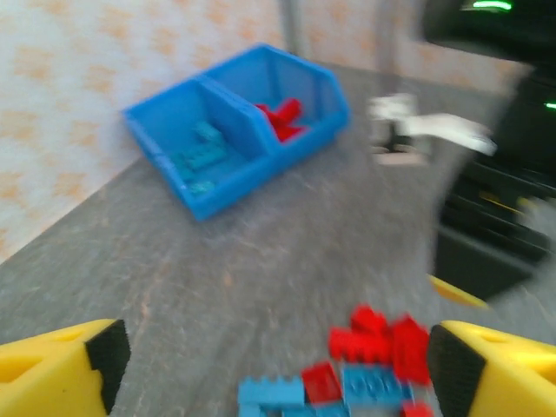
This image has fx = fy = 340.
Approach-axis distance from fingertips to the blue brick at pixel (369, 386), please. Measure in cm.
15.0 centimetres in the pointing direction.

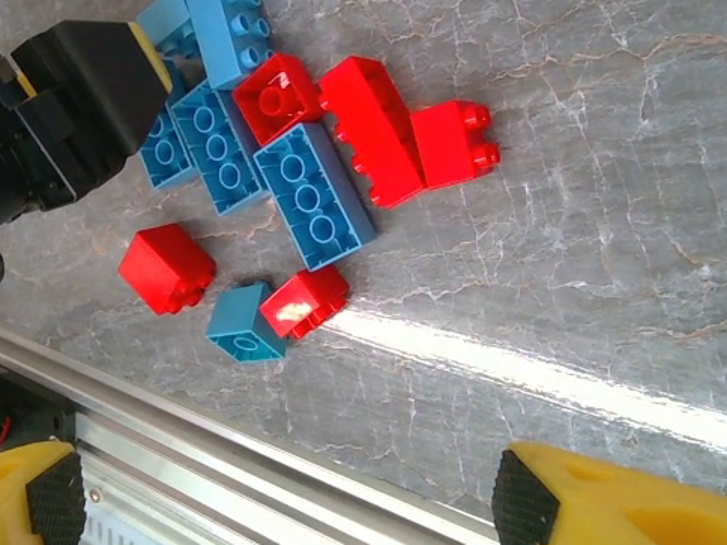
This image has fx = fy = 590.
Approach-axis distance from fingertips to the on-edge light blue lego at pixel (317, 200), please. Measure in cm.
18.7 centimetres in the pointing direction.

